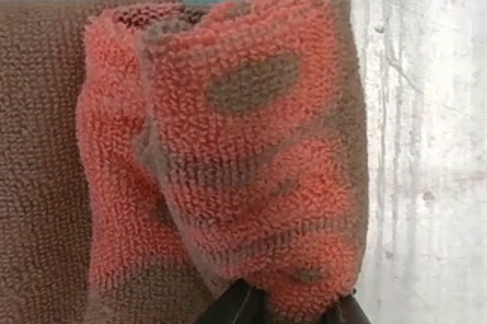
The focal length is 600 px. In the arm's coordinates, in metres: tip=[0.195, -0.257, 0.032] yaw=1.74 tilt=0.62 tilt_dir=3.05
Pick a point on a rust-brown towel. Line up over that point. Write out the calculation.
Rust-brown towel: pixel (241, 143)
Where the gripper would land: (293, 293)
Offset right in the image ~ -0.012 m
Offset up in the image ~ 0.042 m
Image right, in the arm's axes = (cos(yaw), sin(yaw)) = (cos(1.74), sin(1.74)) = (-0.168, 0.986)
Image up, in the arm's axes = (-sin(yaw), cos(yaw)) = (-0.986, -0.168)
Move = offset right * image right + offset up * image up = -0.012 * (-0.168, 0.986) + 0.042 * (-0.986, -0.168) = (-0.039, -0.019) m
Goal = tip + move = (0.195, -0.257) + (-0.039, -0.019) = (0.156, -0.276) m
Distance to move = sqrt((-0.039)**2 + (-0.019)**2) = 0.043 m
Lined up already (within 0.02 m)? 0.043 >= 0.02, so no
